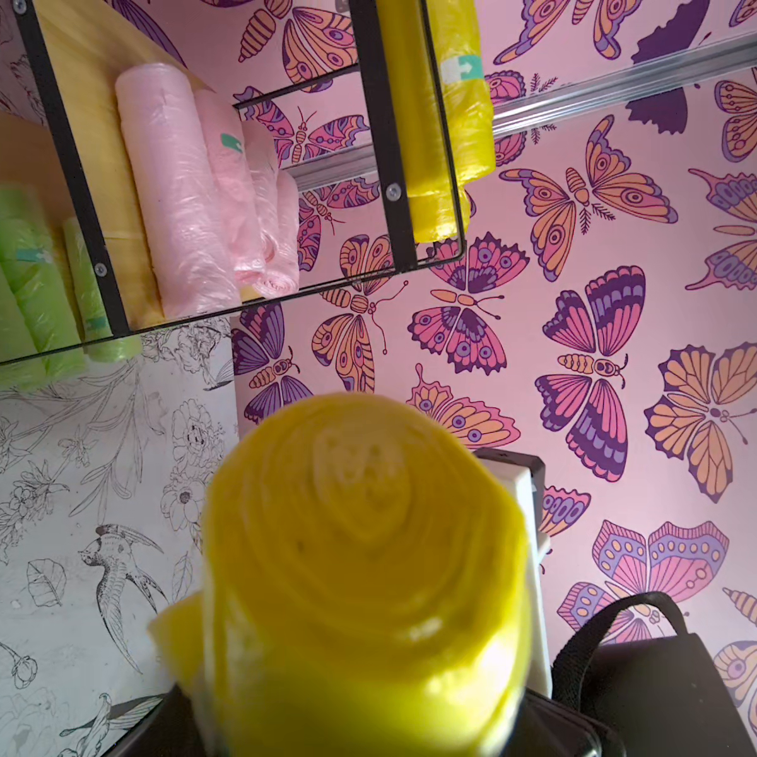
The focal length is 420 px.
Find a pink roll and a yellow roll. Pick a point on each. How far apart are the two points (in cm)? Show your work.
Pink roll: at (160, 124), depth ≈ 26.4 cm
Yellow roll: at (349, 639), depth ≈ 5.8 cm
Difference in the image plane ≈ 21.2 cm
Depth difference = 26.4 - 5.8 = 20.6 cm
Total distance = √(difference in the image plane² + depth difference²) = √(21.2² + 20.6²) = 29.6 cm
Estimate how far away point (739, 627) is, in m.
0.590
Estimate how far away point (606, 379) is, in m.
0.672
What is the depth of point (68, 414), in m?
0.412
